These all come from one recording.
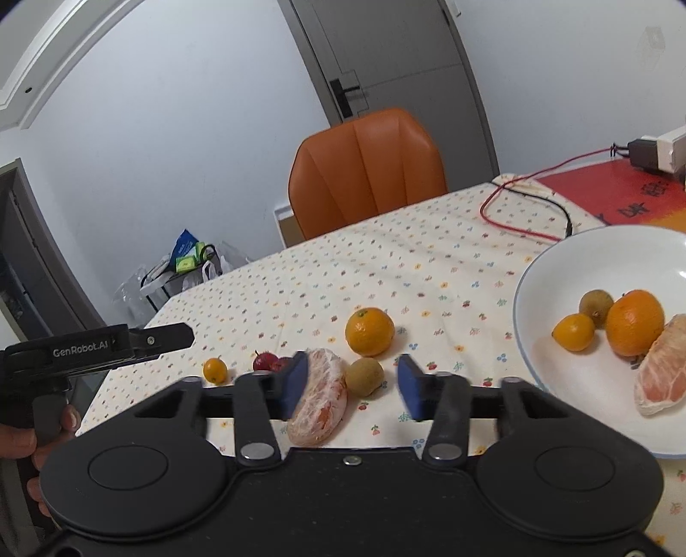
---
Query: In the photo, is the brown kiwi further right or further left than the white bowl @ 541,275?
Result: Left.
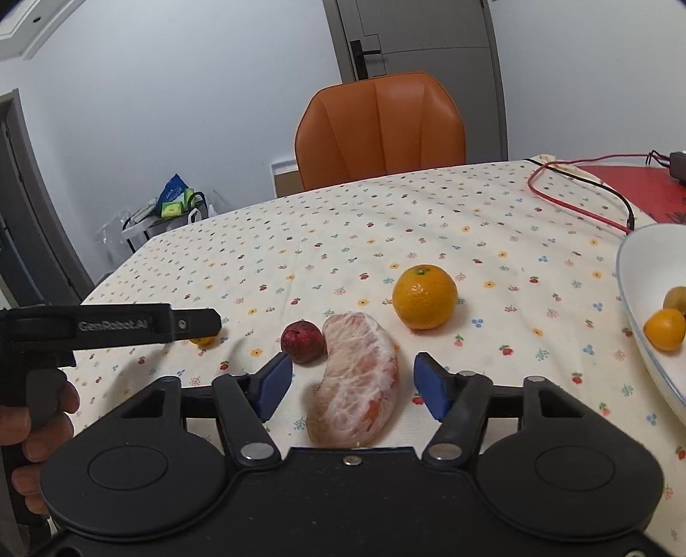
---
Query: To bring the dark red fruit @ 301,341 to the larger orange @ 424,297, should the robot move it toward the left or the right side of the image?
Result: Right.
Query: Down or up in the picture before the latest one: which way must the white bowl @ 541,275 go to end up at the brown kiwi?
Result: Down.
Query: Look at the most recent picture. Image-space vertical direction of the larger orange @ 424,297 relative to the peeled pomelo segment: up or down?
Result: Up.
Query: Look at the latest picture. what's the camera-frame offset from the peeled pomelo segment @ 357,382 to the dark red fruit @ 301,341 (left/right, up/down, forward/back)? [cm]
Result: 3.2 cm to the left, 1.3 cm up, 3.6 cm forward.
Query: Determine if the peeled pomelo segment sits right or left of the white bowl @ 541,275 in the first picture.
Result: Left.
